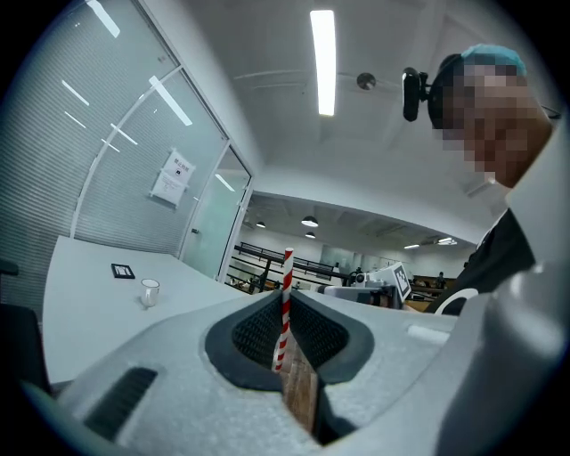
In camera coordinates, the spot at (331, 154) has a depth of 2.55 m.
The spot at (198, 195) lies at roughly 1.41 m from the camera.
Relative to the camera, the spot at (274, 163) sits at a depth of 2.72 m.
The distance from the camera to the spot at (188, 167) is 1.16 m.
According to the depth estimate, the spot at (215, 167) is 1.53 m from the camera.
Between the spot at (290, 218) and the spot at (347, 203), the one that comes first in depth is the spot at (347, 203).
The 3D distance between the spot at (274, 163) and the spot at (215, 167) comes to 1.48 m.
